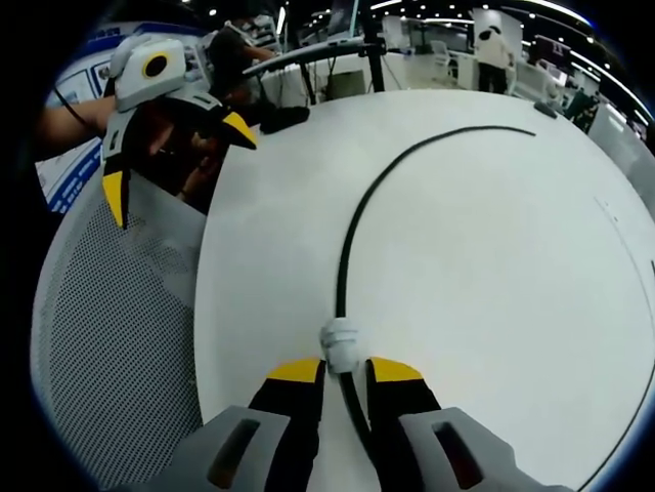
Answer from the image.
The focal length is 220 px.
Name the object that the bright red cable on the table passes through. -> The cable is black, not red; it passes through a white fitting.
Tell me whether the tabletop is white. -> Yes, the tabletop is white.
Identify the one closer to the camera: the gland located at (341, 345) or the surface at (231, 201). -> gland located at (341, 345)
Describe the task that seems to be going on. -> Threading a cable through a cable gland.
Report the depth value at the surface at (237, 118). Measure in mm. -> 172
